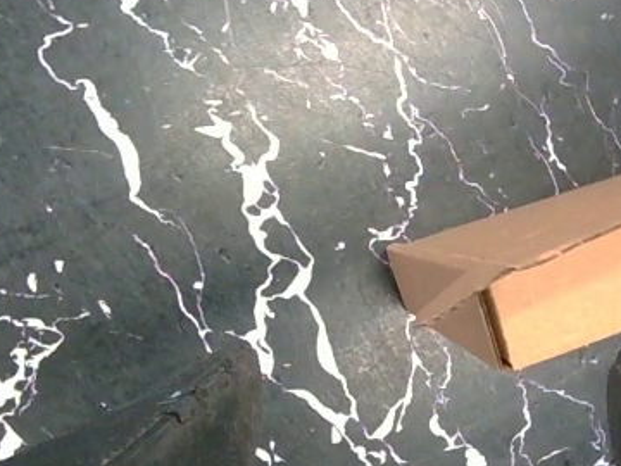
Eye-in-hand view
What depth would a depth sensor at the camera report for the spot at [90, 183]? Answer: About 31.6 centimetres
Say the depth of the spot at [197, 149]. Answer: About 31.8 centimetres
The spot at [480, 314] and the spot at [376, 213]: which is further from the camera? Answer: The spot at [376, 213]
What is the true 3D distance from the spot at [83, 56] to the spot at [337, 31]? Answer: About 10.0 centimetres
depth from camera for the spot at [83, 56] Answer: About 31.3 centimetres
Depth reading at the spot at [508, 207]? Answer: About 32.8 centimetres
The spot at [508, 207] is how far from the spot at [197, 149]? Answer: About 13.6 centimetres
